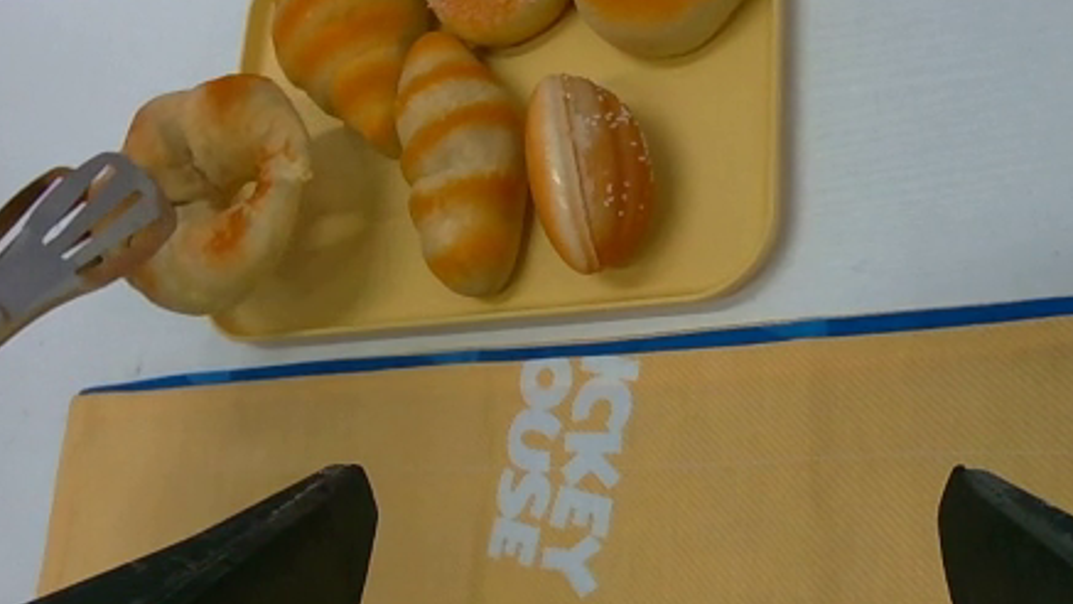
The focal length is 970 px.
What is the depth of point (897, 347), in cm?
34.0
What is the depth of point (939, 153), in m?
0.35
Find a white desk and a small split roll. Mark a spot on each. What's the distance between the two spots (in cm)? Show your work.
White desk: at (1052, 13), depth ≈ 34.5 cm
Small split roll: at (590, 168), depth ≈ 36.0 cm
Difference across the image ≈ 17.5 cm
Depth difference = 36.0 - 34.5 = 1.5 cm
Total distance = √(difference across the image² + depth difference²) = √(17.5² + 1.5²) = 17.6 cm
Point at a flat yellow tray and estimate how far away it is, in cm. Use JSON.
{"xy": [720, 136], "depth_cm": 39.1}
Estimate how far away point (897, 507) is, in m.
0.33
